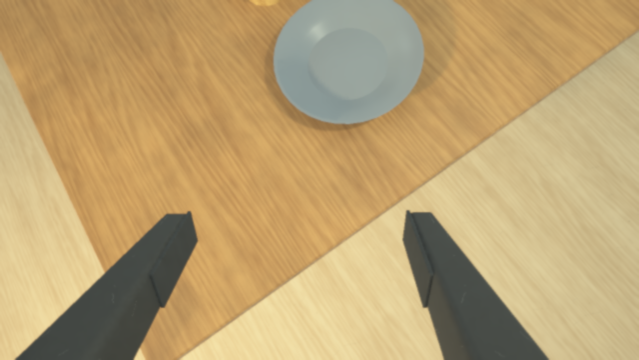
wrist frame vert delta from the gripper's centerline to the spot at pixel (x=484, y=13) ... up: 47 millimeters
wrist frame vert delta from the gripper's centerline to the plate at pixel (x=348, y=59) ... up: 3 millimeters
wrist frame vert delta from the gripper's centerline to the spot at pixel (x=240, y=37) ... up: 21 millimeters
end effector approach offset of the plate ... 296 millimeters
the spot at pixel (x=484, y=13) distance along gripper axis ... 320 millimeters
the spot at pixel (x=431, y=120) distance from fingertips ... 274 millimeters
